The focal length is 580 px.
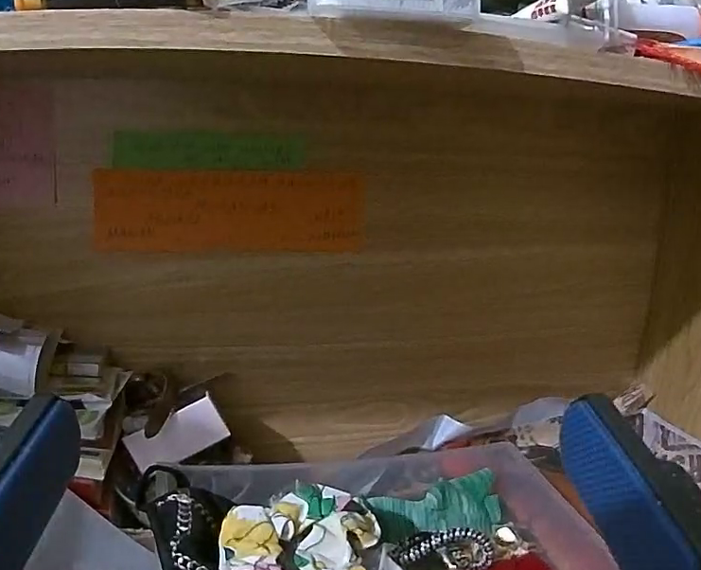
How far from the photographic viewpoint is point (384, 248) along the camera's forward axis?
457 mm

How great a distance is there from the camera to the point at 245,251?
0.429 meters

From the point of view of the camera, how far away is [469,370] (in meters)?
0.512

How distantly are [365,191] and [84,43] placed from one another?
0.934 feet

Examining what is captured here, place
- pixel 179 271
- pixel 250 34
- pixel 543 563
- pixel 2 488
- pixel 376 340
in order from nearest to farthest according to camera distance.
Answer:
pixel 2 488, pixel 250 34, pixel 543 563, pixel 179 271, pixel 376 340

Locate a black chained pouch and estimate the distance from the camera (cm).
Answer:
(194, 556), 25.6 cm

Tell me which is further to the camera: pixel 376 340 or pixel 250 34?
pixel 376 340

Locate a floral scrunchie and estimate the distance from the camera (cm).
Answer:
[303,556], 26.4 cm

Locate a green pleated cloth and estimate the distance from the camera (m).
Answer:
(440, 499), 0.368 m

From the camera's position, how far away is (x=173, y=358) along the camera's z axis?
0.439m

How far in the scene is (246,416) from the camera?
46.8 cm

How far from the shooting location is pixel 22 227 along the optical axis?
0.378 metres

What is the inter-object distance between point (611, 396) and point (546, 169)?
0.858ft

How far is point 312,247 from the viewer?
442mm

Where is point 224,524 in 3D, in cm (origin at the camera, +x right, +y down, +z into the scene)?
(-6.3, 12.4, 27.6)

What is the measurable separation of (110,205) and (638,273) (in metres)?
0.484

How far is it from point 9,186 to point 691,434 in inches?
24.71

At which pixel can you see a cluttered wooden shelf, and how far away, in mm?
(227,44), 189 mm

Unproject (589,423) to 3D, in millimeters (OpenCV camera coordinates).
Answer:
(44, 26, 98)

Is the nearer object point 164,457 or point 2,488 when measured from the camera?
point 2,488

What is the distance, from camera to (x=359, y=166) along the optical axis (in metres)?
0.431
